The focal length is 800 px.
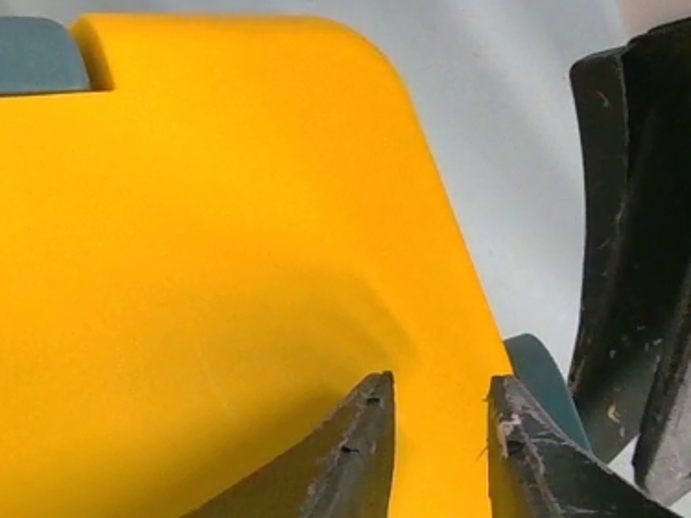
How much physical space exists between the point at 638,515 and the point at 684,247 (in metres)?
0.152

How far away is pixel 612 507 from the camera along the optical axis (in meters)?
0.081

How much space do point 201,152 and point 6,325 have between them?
46mm

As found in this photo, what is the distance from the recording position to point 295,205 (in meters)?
0.157

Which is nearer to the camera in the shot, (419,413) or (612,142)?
(419,413)

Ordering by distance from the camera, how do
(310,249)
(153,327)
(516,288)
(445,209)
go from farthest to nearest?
(516,288) > (445,209) > (310,249) > (153,327)

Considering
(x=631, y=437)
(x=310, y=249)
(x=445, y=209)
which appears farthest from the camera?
(x=631, y=437)

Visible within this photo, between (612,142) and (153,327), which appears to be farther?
(612,142)

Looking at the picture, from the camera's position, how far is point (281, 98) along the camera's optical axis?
0.533 feet

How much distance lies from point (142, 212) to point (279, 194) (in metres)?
0.027

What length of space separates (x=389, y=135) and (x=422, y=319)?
41 millimetres

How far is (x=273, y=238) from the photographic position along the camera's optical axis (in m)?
0.152

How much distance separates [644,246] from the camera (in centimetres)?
21.1

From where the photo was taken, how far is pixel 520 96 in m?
0.436

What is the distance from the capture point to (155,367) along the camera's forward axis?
0.436 ft

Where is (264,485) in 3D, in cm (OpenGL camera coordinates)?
(-0.9, -2.7, -9.3)

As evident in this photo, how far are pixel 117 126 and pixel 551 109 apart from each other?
349mm

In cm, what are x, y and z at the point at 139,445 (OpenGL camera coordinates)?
(-3.2, -3.0, -12.8)

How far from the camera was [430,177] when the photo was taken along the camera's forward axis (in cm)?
17.7

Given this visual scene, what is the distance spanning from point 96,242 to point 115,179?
1.2 centimetres

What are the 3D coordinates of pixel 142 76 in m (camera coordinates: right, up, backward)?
(-0.035, 0.032, -0.148)

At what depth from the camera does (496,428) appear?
0.394 ft

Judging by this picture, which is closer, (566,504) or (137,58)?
(566,504)
